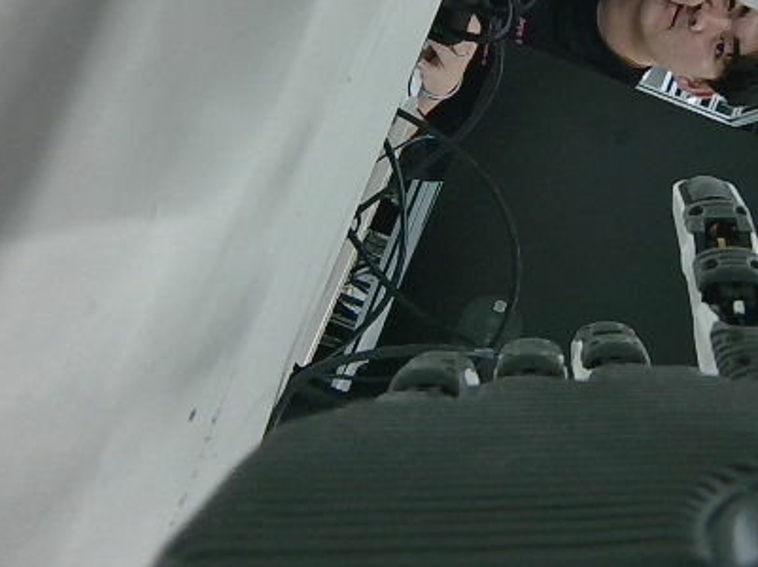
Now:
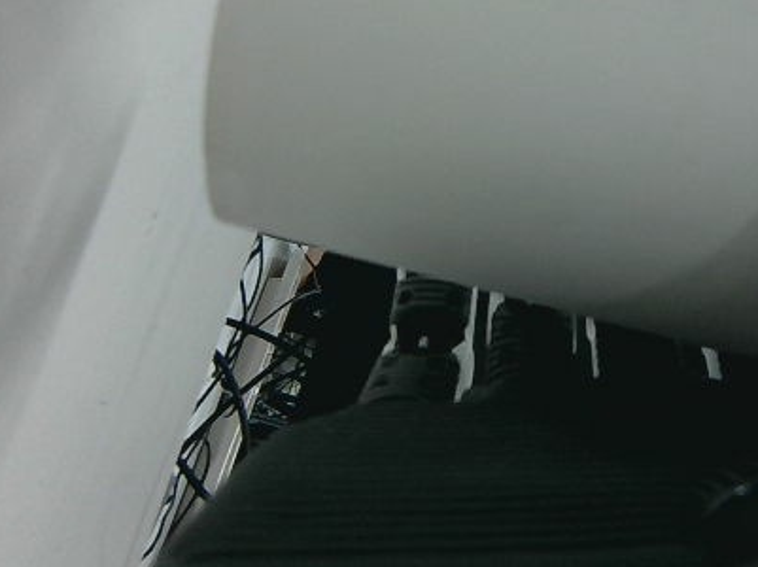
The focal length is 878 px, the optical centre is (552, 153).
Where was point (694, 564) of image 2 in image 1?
on the gripper
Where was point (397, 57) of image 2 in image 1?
out of view
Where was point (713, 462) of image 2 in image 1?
on the gripper
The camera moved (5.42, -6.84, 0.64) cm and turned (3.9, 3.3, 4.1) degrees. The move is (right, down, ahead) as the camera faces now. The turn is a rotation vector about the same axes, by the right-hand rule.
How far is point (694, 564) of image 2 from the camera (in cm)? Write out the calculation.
Match in image 1: it moves with the camera, so can't triangulate
Depth by eye ≈ 7.6 cm
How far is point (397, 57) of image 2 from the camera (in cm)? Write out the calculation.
Match in image 1: out of view, so can't triangulate
Depth by eye ≈ 11.0 cm
